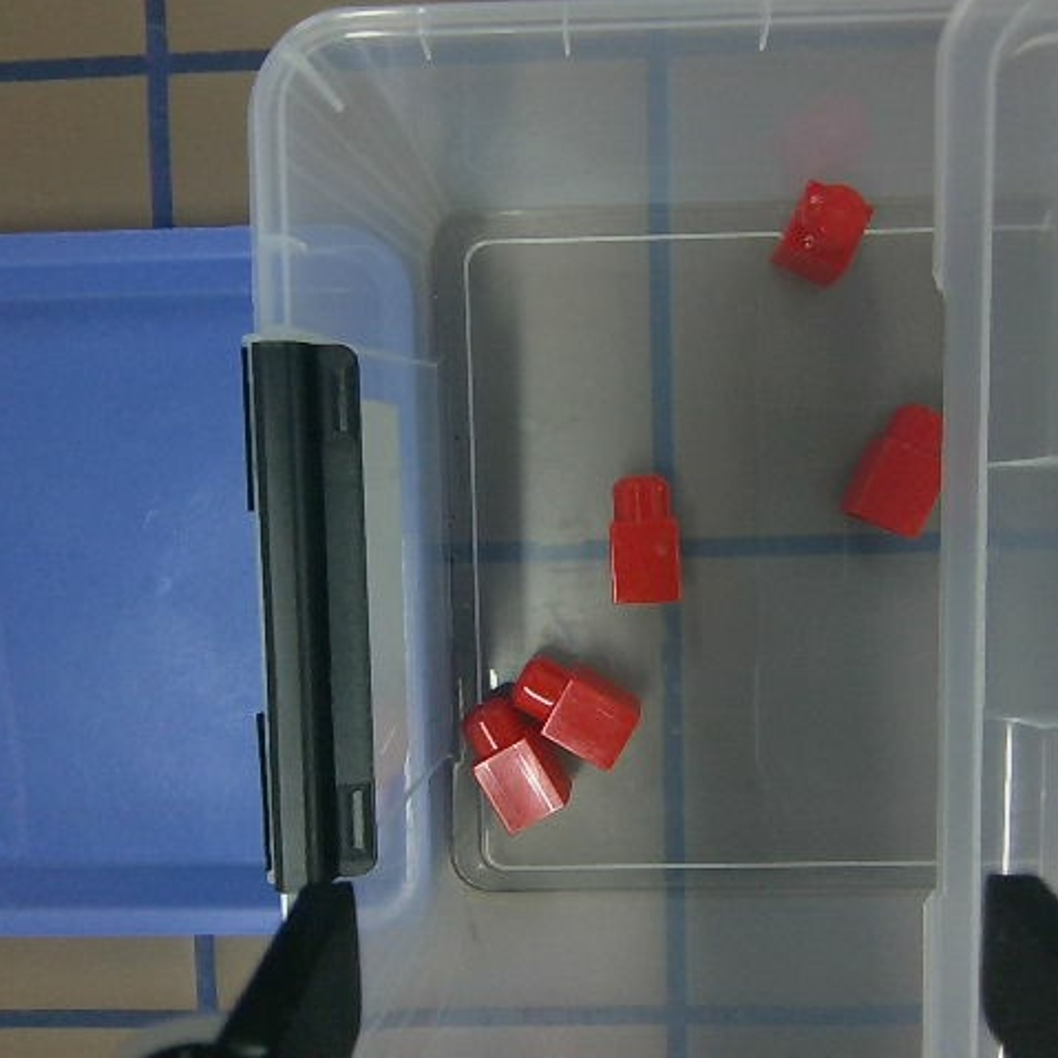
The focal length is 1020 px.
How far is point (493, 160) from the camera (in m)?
0.43
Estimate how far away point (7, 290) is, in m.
0.48
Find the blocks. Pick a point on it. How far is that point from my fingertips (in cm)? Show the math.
Where the fingertips would meet: at (664, 899), depth ~ 16.0 cm
Blocks: at (646, 540), depth ~ 45.6 cm
Ahead = object depth - fingertip depth = 45.6 - 16.0 = 29.6 cm
Right of the fingertips ~ 1.5 cm
Down from the fingertips ~ -5.4 cm
Distance = sqrt(ahead**2 + right**2 + down**2) = sqrt(29.6**2 + 1.5**2 + (-5.4)**2) = 30.1 cm
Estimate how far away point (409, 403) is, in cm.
45.2
